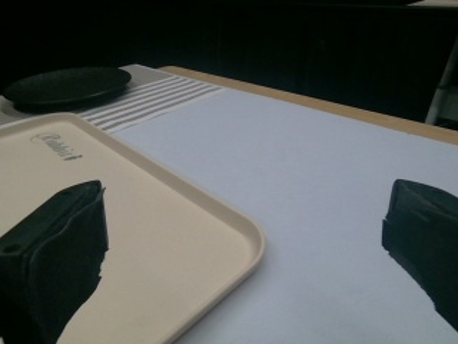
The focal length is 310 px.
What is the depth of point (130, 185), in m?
0.296
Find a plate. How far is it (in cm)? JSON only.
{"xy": [62, 89], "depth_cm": 54.3}
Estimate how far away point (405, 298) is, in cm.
18.9
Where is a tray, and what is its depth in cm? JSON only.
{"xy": [186, 244], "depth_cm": 22.9}
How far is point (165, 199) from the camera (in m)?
0.275
